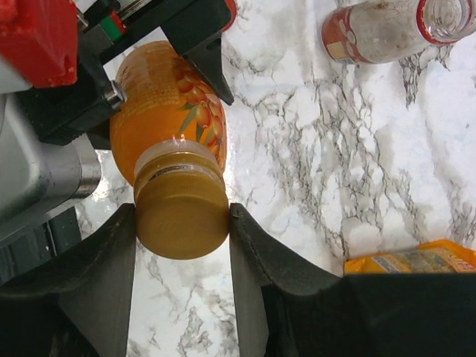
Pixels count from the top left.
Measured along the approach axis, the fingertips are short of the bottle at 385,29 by 16.7 cm.
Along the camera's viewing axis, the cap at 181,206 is 13.4 cm out.
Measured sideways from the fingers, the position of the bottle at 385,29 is 14.8 cm to the right.
